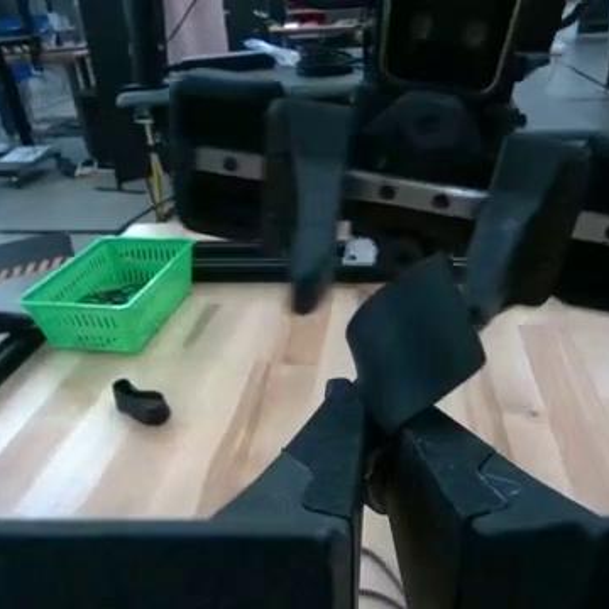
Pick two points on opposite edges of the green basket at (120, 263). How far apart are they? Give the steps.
Actual span: about 13.9 cm
Edge pixels: (30, 290), (183, 298)
Span in pixels = sqrt((183 - 30)^2 + (298 - 290)^2) = 153 px
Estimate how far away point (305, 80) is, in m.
0.943
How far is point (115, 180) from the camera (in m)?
3.920
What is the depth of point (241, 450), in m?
0.383
